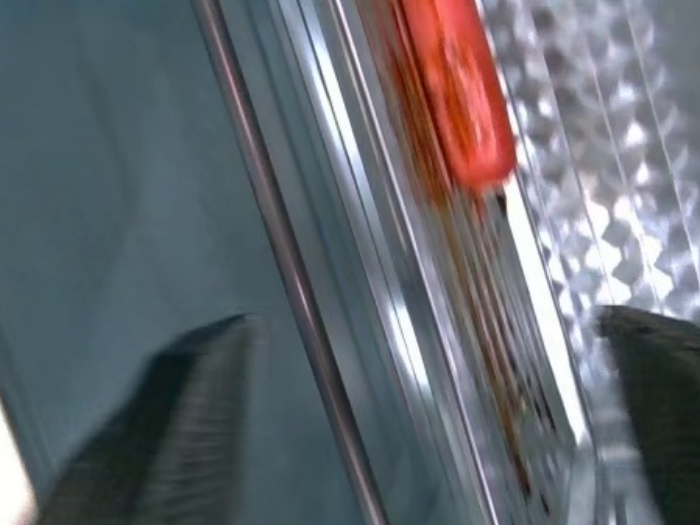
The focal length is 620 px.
Distance from camera to point [633, 212] minus distance to point [133, 441]: what is it, in centimetres? Reply in plain English.
Approximately 18.0 centimetres.
Say whether point [549, 164] is located less than 11 centimetres from the camera that shot this. Yes or no?
No.
How far does point [613, 111] lie from the point of view of this shot, in centimetres? Reply in plain English.
Depth: 24.2 centimetres.
